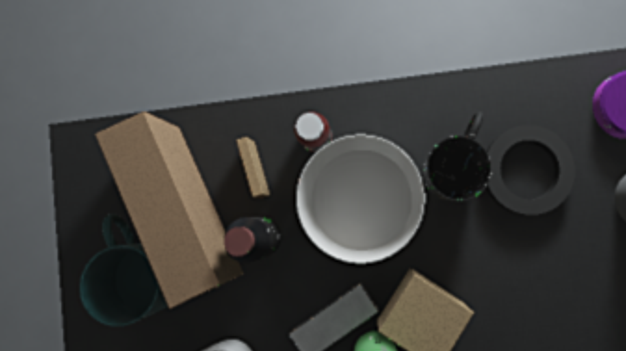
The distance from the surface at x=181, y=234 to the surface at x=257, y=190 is 4 in.
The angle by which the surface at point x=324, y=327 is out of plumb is 89 degrees.
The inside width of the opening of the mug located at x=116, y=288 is 3 in.
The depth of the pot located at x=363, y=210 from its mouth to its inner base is 3 in.
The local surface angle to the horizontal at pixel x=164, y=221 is 0 degrees.
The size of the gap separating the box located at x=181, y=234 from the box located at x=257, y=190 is 2 in.
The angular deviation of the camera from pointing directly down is 7 degrees.
